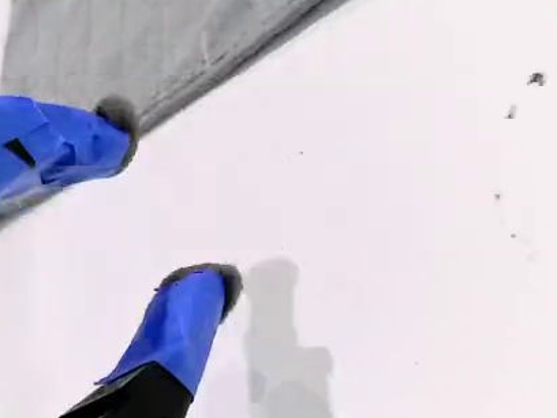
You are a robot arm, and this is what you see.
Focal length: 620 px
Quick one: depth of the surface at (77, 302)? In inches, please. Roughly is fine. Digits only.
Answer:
9
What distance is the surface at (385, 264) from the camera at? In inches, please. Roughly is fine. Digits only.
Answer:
6
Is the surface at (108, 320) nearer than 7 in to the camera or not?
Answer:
No
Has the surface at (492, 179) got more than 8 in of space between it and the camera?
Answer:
No
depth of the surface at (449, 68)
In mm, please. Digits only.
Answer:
154
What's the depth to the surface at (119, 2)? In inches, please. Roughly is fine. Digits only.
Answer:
11
